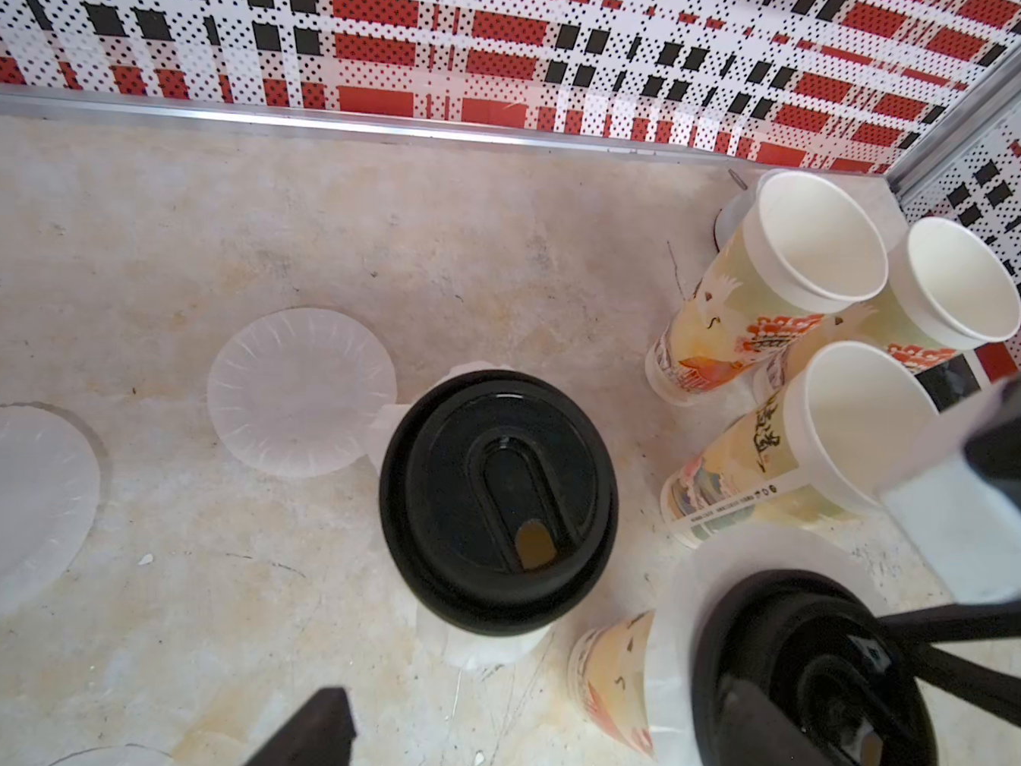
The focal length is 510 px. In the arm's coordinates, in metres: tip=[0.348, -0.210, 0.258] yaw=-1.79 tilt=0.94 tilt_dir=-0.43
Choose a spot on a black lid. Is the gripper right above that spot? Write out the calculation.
Black lid: at (496, 482)
Going straight down, the gripper lands at: (420, 690)
Offset right in the picture: about 0.005 m
Offset up in the picture: about 0.062 m
Picture right, in the arm's axes = (cos(yaw), sin(yaw)) = (cos(-1.79), sin(-1.79)) = (-0.217, -0.976)
Picture up, in the arm's axes = (-sin(yaw), cos(yaw)) = (0.976, -0.217)
Move = offset right * picture right + offset up * picture up = 0.005 * (-0.217, -0.976) + 0.062 * (0.976, -0.217) = (0.059, -0.018) m
Target = tip + move = (0.348, -0.210) + (0.059, -0.018) = (0.407, -0.228) m
Distance to move = sqrt(0.059^2 + (-0.018)^2) = 0.062 m
Lined up (within 0.02 m)? 0.062 >= 0.02, so no
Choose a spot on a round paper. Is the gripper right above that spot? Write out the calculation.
Round paper: at (299, 387)
Going straight down, the gripper lands at: (420, 690)
Offset right in the picture: about -0.099 m
Offset up in the picture: about 0.176 m
Picture right, in the arm's axes = (cos(yaw), sin(yaw)) = (cos(-1.79), sin(-1.79)) = (-0.217, -0.976)
Picture up, in the arm's axes = (-sin(yaw), cos(yaw)) = (0.976, -0.217)
Move = offset right * picture right + offset up * picture up = -0.099 * (-0.217, -0.976) + 0.176 * (0.976, -0.217) = (0.193, 0.058) m
Target = tip + move = (0.348, -0.210) + (0.193, 0.058) = (0.541, -0.152) m
Distance to move = sqrt(0.193^2 + 0.058^2) = 0.202 m
Lined up (within 0.02 m)? 0.202 >= 0.02, so no
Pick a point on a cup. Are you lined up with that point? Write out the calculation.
Cup: at (729, 330)
Going straight down, the gripper lands at: (420, 690)
Offset right in the picture: about 0.174 m
Offset up in the picture: about 0.202 m
Picture right, in the arm's axes = (cos(yaw), sin(yaw)) = (cos(-1.79), sin(-1.79)) = (-0.217, -0.976)
Picture up, in the arm's axes = (-sin(yaw), cos(yaw)) = (0.976, -0.217)
Move = offset right * picture right + offset up * picture up = 0.174 * (-0.217, -0.976) + 0.202 * (0.976, -0.217) = (0.159, -0.214) m
Target = tip + move = (0.348, -0.210) + (0.159, -0.214) = (0.507, -0.424) m
Distance to move = sqrt(0.159^2 + (-0.214)^2) = 0.267 m
Lined up (within 0.02 m)? 0.267 >= 0.02, so no
